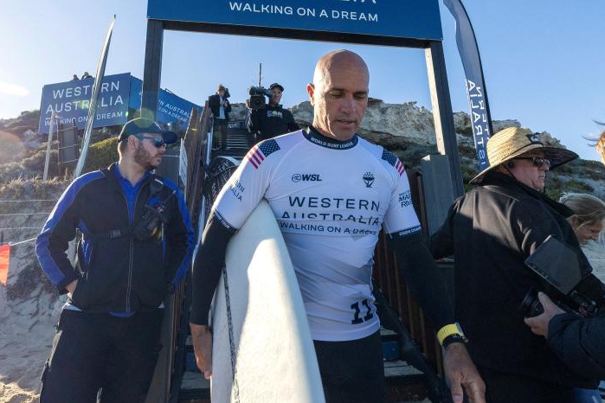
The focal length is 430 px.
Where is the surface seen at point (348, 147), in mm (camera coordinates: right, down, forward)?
(213, -249, 1970)

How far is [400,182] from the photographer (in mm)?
2092

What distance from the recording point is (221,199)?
6.10 ft

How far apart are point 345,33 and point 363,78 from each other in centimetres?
402

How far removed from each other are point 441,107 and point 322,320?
176 inches

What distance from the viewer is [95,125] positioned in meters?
21.1

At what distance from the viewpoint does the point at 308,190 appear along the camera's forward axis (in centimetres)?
185

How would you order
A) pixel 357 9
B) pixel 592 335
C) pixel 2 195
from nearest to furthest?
pixel 592 335 → pixel 357 9 → pixel 2 195

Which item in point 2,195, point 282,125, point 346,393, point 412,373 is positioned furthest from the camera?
point 2,195

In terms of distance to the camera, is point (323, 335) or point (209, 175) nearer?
point (323, 335)

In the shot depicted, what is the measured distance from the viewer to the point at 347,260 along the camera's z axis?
185 cm

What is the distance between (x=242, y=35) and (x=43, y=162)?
2215cm

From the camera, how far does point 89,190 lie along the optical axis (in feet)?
9.12

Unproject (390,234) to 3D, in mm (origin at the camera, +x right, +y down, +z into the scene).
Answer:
(422, 157, 2038)

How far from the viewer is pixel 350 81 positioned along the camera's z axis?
1.84m

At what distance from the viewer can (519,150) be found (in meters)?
2.11

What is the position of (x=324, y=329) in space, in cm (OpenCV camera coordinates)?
(9, 53, 182)

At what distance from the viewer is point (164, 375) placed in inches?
115

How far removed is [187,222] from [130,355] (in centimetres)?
89

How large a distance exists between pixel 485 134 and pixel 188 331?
14.8 ft

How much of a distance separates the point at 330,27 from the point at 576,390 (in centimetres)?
474

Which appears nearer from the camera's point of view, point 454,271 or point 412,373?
point 454,271

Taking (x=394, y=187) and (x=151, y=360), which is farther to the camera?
(x=151, y=360)
